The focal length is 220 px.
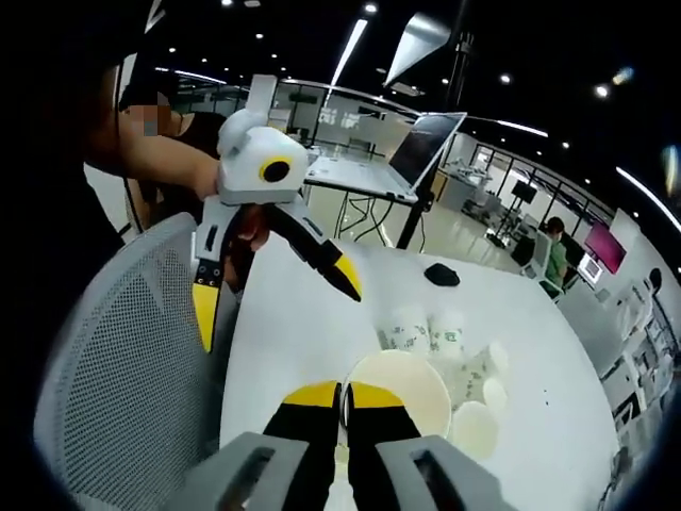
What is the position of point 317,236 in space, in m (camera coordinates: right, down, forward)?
(-0.025, -0.037, 0.226)

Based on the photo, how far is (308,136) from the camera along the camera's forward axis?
5151 mm

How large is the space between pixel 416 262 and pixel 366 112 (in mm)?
5935

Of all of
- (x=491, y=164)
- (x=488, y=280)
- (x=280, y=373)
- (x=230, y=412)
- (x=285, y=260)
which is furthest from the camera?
(x=491, y=164)

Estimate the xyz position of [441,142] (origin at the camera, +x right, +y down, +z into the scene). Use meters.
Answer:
(0.222, -0.294, 0.402)

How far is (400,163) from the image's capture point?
1.953 ft

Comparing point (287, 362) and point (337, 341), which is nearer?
point (287, 362)

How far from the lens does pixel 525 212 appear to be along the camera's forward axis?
359.1 centimetres

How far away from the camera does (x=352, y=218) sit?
245.6 centimetres

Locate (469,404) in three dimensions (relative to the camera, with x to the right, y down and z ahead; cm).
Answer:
(14.0, 14.3, 18.6)

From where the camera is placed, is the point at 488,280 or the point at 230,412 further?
the point at 488,280

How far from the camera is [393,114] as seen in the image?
4.71m

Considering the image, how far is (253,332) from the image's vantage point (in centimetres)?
29.3

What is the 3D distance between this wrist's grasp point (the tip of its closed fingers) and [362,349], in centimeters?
20.1

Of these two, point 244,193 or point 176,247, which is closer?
point 244,193

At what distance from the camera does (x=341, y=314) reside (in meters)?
0.37

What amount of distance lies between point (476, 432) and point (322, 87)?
643.0cm

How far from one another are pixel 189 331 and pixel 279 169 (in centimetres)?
20.9

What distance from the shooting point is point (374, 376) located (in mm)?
124

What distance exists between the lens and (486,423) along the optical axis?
0.541 feet

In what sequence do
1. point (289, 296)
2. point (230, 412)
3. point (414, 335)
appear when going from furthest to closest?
point (289, 296)
point (414, 335)
point (230, 412)

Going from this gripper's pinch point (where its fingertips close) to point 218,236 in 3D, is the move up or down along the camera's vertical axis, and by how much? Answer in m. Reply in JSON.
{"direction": "up", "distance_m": 0.085}

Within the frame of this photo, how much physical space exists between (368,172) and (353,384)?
2.023ft

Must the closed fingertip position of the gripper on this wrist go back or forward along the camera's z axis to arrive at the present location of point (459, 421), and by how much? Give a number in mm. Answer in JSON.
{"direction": "forward", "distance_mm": 44}

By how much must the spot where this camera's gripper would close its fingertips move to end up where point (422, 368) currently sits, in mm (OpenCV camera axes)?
(40, 5, -1)

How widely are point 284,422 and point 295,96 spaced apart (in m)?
6.46

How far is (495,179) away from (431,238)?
11.572ft
